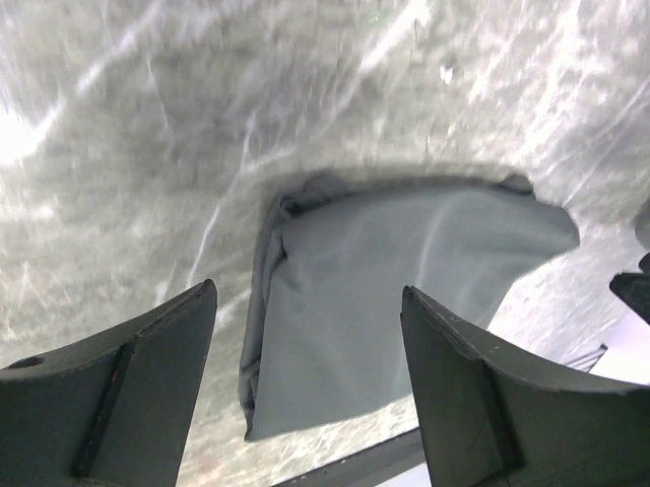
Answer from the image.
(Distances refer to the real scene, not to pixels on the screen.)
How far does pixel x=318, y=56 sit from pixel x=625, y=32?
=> Approximately 22.4 centimeters
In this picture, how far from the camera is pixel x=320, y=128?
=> Approximately 19.6 centimeters
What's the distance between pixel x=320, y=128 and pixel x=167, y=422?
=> Approximately 14.5 centimeters
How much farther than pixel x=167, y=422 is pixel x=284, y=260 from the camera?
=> Approximately 10.3 centimeters
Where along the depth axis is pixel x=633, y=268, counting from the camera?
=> Approximately 54.4 centimeters
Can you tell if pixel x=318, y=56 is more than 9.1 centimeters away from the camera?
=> Yep
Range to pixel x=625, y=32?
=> Approximately 25.8 centimeters
